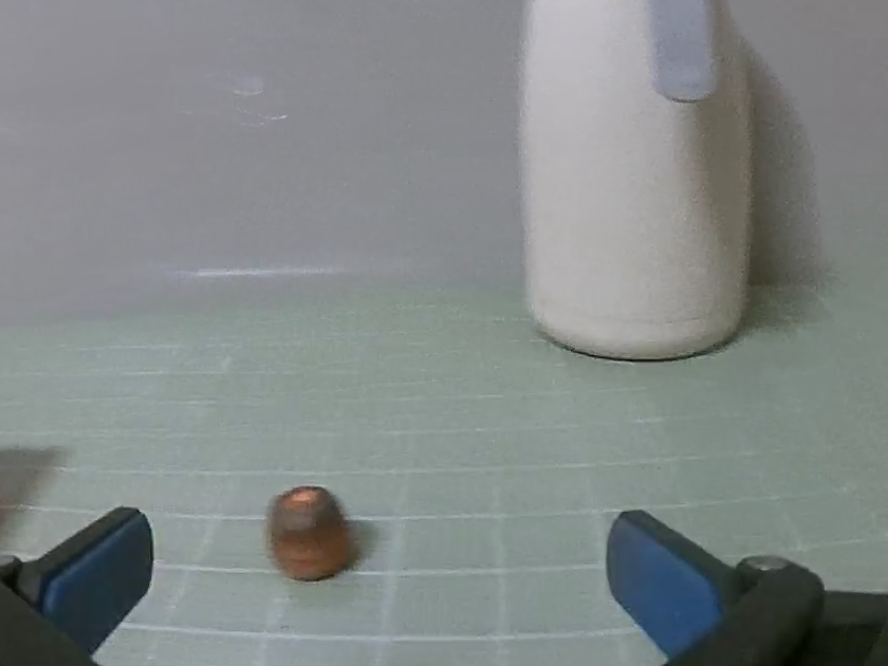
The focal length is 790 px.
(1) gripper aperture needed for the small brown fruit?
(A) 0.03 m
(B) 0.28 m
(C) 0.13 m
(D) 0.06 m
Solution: (A)
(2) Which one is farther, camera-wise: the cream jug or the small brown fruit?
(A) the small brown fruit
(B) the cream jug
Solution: (B)
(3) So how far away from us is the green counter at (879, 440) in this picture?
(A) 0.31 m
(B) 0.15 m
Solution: (A)
